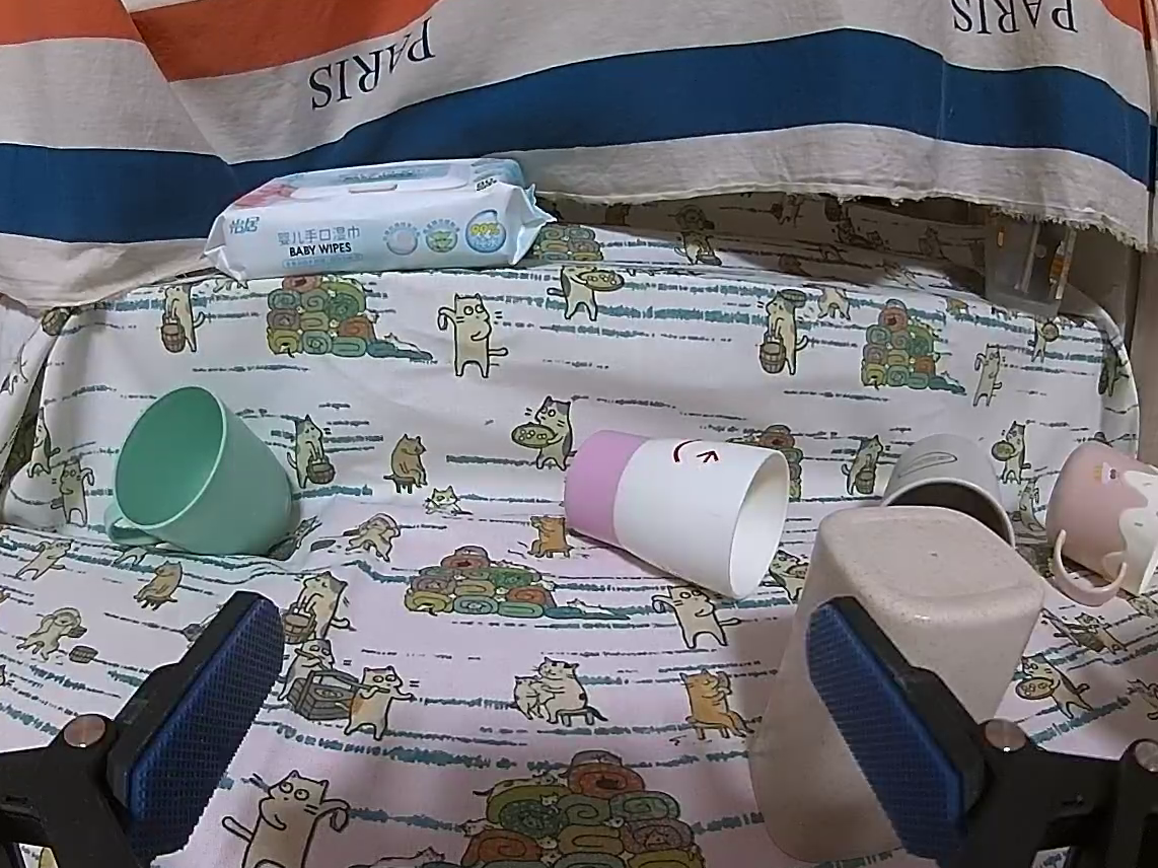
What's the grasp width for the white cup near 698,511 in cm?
Looks like 6.7 cm.

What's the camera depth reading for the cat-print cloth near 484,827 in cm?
That's 17.3 cm.

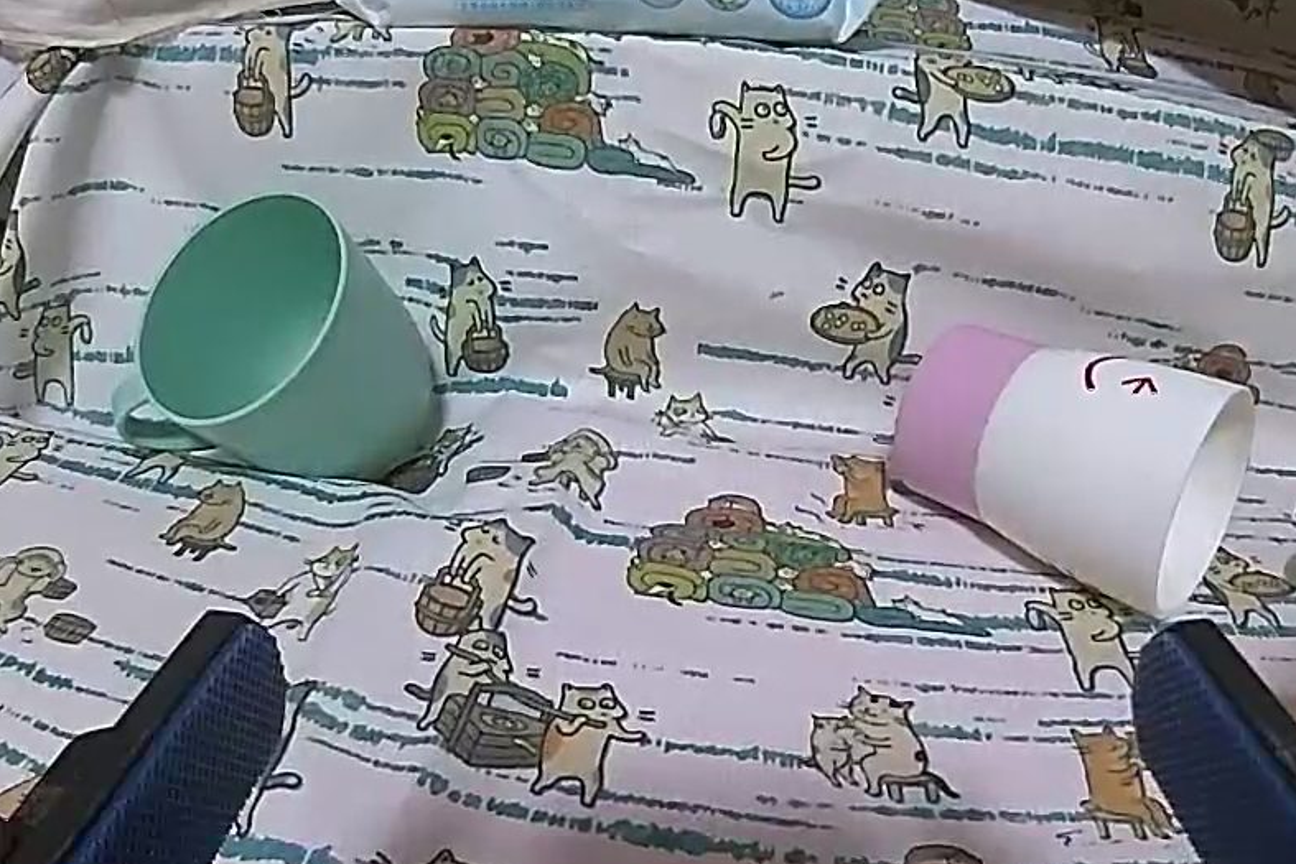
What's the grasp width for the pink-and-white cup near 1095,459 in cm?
Looks like 6.6 cm.

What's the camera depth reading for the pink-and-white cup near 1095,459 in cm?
That's 28.4 cm.

